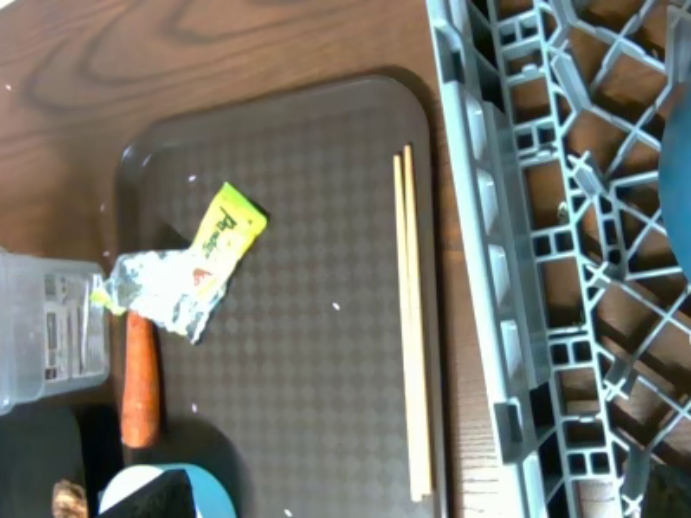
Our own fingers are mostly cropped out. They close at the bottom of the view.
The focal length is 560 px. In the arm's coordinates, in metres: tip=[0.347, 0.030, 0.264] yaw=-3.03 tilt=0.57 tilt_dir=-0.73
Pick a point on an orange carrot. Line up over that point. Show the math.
Orange carrot: at (142, 362)
Spot straight below the gripper: (597, 366)
Gap right in the image ≈ -0.369 m
Gap up in the image ≈ -0.017 m
Image right, in the arm's axes = (cos(yaw), sin(yaw)) = (cos(-3.03), sin(-3.03)) = (-0.994, -0.111)
Image up, in the arm's axes = (-sin(yaw), cos(yaw)) = (0.111, -0.994)
Move = gap right * image right + gap up * image up = -0.369 * (-0.994, -0.111) + (-0.017) * (0.111, -0.994) = (0.365, 0.058) m
Goal = tip + move = (0.347, 0.030) + (0.365, 0.058) = (0.712, 0.088) m
Distance to move = sqrt(0.365^2 + 0.058^2) = 0.370 m
Lined up before the move (within 0.02 m)? 0.370 >= 0.02, so no
